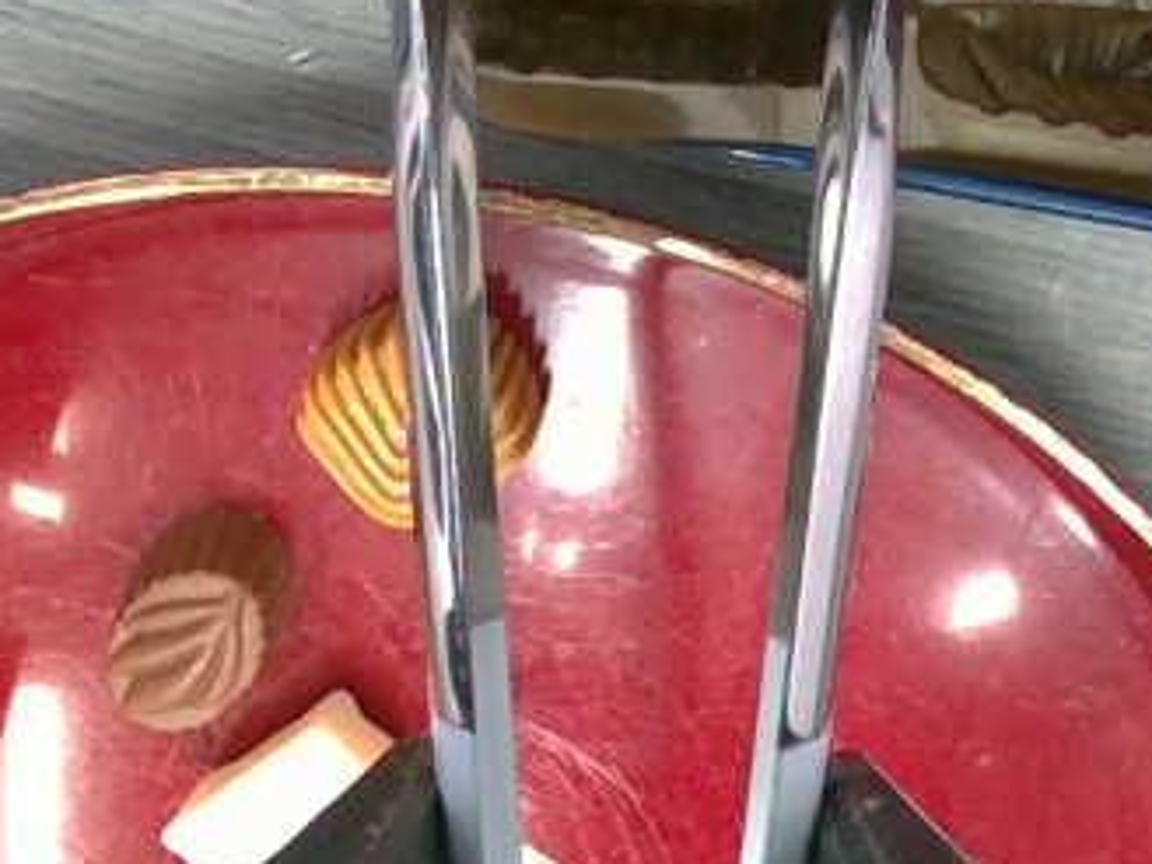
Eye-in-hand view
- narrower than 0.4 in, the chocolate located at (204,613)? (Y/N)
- N.
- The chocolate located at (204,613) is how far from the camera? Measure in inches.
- 8.6 in.
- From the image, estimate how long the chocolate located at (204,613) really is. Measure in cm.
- 3.7 cm.
